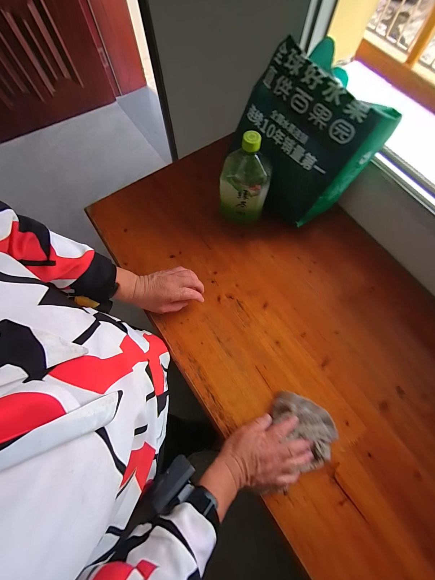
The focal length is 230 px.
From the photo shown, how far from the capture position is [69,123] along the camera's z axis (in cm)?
166.3

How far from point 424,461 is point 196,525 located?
0.417m

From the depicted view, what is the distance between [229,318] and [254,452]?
0.240 meters

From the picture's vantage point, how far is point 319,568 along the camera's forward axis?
36.5cm

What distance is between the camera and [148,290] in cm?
43.0

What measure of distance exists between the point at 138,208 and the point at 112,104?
5.960 ft

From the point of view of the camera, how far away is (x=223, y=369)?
46.9 centimetres

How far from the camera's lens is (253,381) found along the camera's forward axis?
18.25 inches

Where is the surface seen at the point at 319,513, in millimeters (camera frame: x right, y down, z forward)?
(172, 379, 392)

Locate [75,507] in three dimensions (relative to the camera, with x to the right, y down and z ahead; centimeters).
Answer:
(-9.8, 15.1, 16.0)

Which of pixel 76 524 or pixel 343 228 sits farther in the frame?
pixel 343 228

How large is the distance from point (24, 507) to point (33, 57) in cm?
220.2

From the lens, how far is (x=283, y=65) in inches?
15.88

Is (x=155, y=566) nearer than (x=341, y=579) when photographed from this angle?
Yes

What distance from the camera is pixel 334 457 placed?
417 millimetres

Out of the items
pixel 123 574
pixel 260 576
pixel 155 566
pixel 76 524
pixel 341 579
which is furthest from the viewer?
pixel 260 576

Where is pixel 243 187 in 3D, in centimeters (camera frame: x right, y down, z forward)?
(5.3, -20.5, 46.3)

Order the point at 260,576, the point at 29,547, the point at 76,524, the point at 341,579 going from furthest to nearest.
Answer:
the point at 260,576, the point at 341,579, the point at 76,524, the point at 29,547

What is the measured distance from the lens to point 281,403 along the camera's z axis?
432 mm

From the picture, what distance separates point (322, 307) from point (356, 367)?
5.33 inches

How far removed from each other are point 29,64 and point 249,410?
86.97 inches

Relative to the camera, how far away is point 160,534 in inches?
10.98

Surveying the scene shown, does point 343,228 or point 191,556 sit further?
point 343,228
